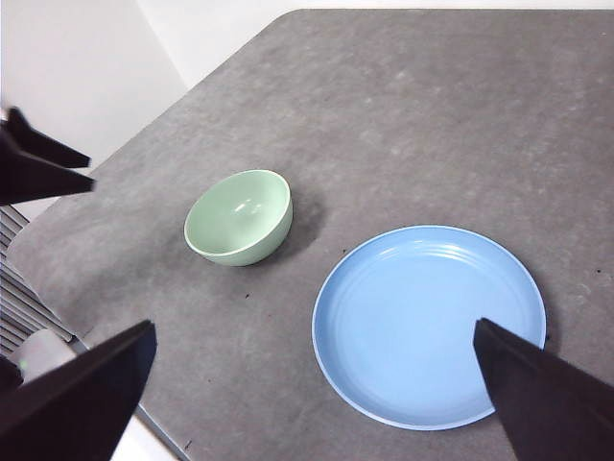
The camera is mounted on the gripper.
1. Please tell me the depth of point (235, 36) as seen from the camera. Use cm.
114.0
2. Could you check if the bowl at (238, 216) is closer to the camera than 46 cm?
No
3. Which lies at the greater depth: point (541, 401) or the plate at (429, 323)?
plate at (429, 323)
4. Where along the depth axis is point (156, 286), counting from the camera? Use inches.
21.6
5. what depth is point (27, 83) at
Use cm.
120.1
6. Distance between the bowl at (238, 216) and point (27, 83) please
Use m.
1.001
